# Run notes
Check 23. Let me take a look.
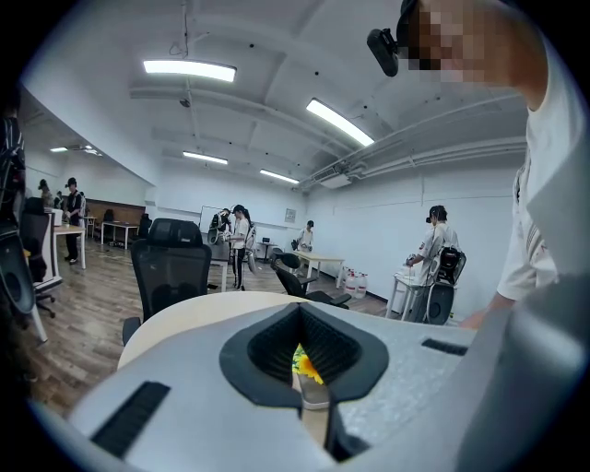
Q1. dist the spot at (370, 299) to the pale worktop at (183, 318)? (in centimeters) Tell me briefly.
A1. They're about 351 centimetres apart.

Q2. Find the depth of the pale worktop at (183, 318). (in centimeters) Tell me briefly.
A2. The pale worktop at (183, 318) sits about 45 centimetres away.

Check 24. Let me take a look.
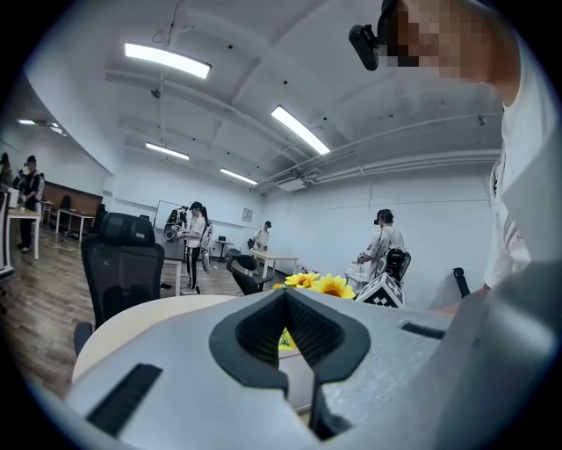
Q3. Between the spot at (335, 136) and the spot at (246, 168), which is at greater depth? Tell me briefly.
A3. The spot at (246, 168) sits farther back.

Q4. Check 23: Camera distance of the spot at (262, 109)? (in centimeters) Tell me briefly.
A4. 232 centimetres, roughly.

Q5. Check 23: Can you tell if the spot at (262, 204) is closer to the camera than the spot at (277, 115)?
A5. Nope.

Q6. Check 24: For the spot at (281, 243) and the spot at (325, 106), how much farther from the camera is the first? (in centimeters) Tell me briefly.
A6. by 283 centimetres

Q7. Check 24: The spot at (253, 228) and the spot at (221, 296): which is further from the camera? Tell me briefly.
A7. The spot at (253, 228) is more distant.

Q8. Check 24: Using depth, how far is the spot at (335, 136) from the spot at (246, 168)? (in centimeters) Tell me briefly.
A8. Approximately 312 centimetres.

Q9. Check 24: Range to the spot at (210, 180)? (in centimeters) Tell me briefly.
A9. Depth: 477 centimetres.

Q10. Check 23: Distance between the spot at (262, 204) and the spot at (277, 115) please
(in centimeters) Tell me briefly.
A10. 345 centimetres or so.

